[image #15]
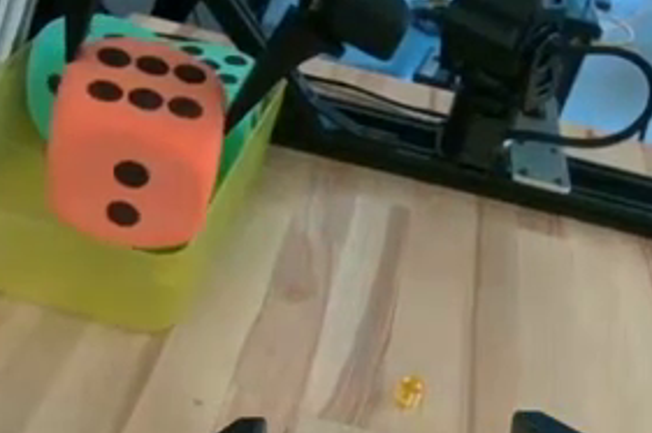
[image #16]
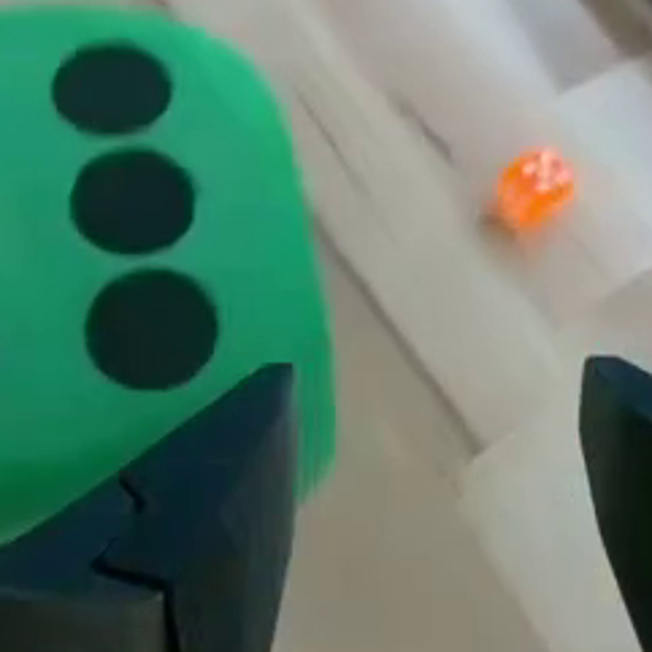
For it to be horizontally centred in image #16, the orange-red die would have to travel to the left.
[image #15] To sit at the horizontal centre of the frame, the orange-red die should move right.
